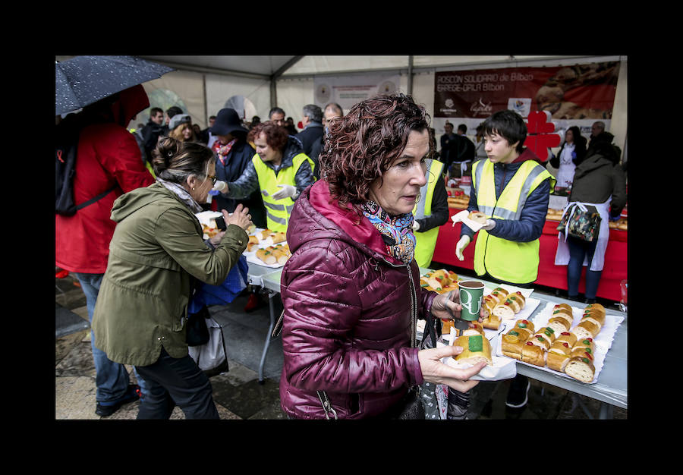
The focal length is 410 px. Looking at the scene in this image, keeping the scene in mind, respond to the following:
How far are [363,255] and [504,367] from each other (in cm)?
64

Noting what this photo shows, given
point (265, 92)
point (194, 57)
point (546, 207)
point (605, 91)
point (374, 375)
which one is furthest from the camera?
point (265, 92)

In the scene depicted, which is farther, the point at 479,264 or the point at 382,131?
the point at 479,264

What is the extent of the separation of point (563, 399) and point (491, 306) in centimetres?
132

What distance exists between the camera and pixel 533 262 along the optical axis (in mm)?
3086

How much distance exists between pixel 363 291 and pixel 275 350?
2919 mm

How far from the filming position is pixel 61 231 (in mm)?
2779

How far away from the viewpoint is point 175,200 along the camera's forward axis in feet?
6.81

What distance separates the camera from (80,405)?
3.13m

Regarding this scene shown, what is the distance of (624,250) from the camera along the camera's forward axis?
4.48 metres

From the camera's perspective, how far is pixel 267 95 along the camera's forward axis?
12844mm

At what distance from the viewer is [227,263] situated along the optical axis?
2.23m

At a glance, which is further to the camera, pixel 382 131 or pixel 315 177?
pixel 315 177

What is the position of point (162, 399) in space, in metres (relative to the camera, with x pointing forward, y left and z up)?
(2.33, 1.01, -0.92)

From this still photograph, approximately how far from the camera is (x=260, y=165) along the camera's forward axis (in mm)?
4277

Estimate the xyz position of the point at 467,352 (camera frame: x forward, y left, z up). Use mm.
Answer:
(1460, -446, -408)

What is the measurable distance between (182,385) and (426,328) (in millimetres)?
1342

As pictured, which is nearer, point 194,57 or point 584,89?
point 584,89

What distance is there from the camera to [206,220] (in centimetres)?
367

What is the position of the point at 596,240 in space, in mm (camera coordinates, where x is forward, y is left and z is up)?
(4402, -2724, -28)

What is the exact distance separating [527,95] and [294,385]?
9.35 m

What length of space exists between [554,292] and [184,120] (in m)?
5.26

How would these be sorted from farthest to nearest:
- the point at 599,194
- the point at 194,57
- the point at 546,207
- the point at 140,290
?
1. the point at 194,57
2. the point at 599,194
3. the point at 546,207
4. the point at 140,290
